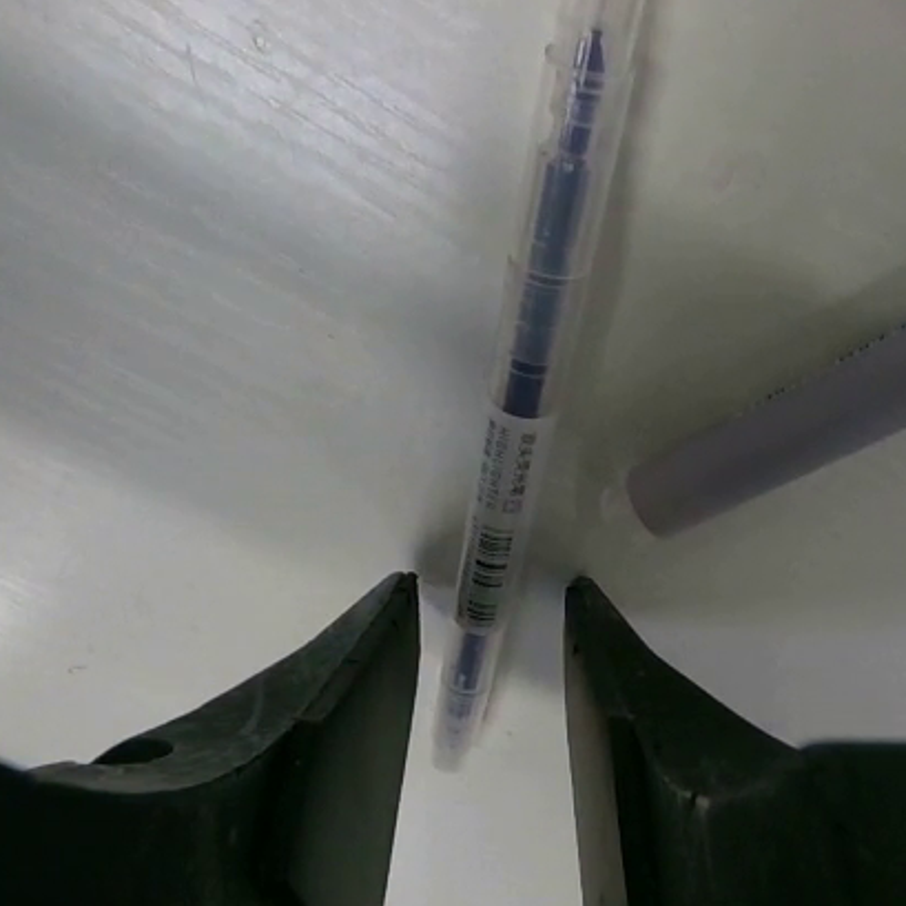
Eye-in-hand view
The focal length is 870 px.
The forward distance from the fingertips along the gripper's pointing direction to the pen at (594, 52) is 0.009 meters.
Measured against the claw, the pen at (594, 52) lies right.
